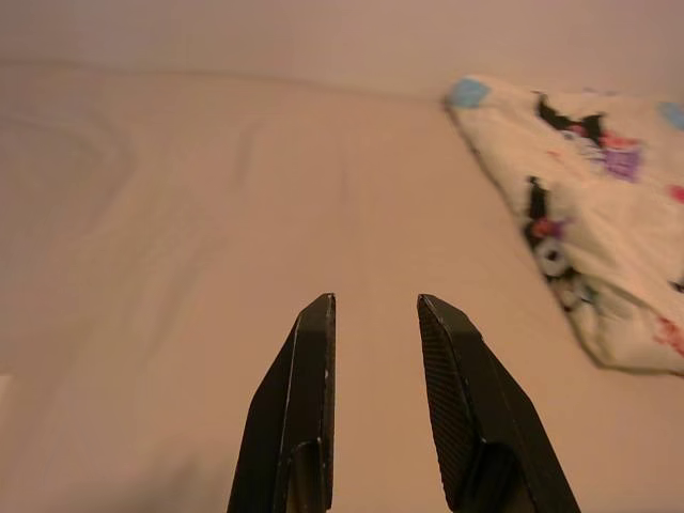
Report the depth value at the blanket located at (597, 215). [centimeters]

about 61.3 centimeters

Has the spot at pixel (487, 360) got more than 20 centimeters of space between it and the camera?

no

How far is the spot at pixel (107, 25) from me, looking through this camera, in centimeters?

about 85.5 centimeters

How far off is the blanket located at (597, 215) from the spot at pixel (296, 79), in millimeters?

about 665 millimeters

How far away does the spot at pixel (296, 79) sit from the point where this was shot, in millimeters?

about 962 millimeters

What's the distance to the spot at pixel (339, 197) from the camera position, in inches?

about 27.5 inches

